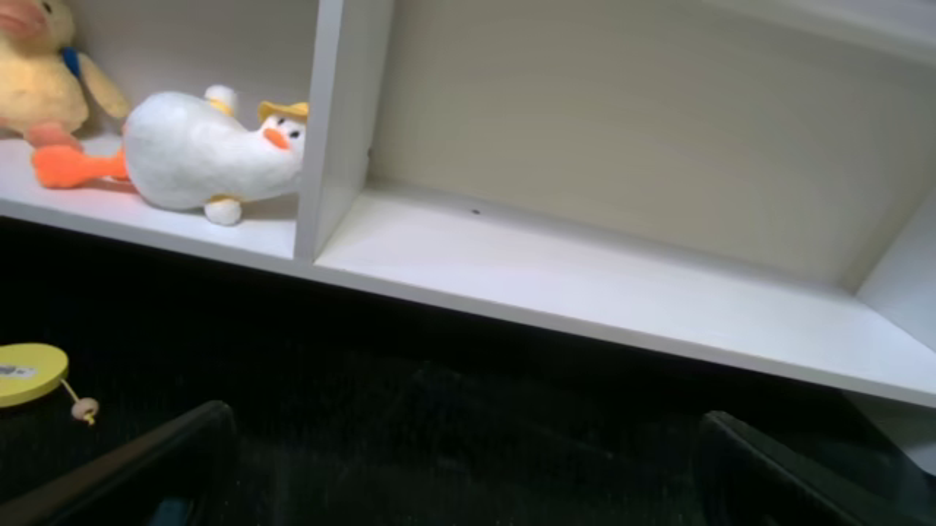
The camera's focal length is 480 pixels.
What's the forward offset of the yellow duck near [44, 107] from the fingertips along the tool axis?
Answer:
It's 293 mm.
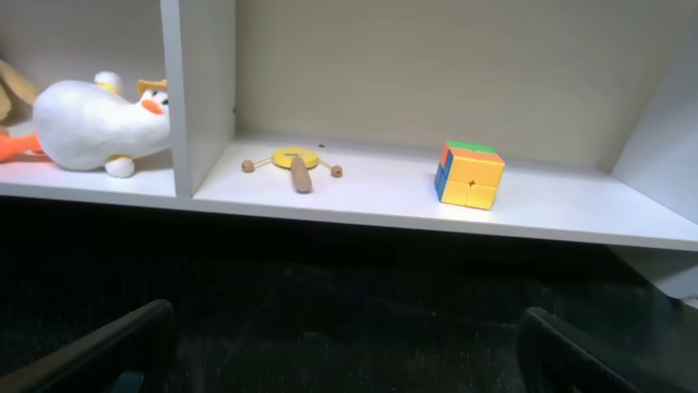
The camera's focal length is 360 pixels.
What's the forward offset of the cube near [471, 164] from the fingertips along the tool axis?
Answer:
It's 227 mm.
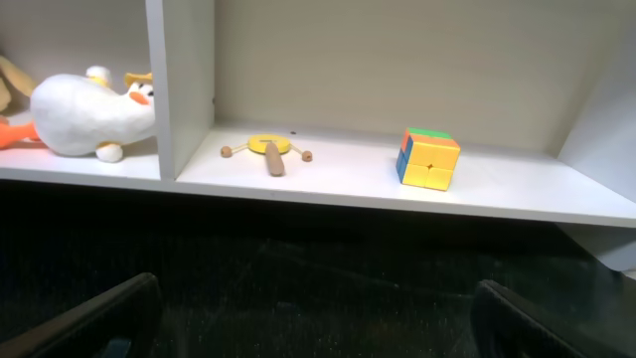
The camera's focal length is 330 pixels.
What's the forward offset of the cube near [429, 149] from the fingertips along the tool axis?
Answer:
It's 227 mm.
